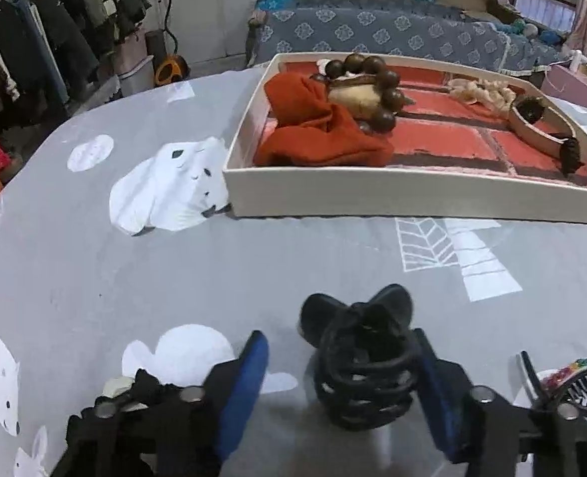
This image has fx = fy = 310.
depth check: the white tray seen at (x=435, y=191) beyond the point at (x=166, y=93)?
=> no
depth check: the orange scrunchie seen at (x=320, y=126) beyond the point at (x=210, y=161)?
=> no
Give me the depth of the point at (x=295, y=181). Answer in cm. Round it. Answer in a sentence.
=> The camera sees the point at (x=295, y=181) at a depth of 16 cm.
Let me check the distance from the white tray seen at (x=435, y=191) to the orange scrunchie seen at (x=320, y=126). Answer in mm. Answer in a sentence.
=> The actual distance between the white tray seen at (x=435, y=191) and the orange scrunchie seen at (x=320, y=126) is close to 76 mm.
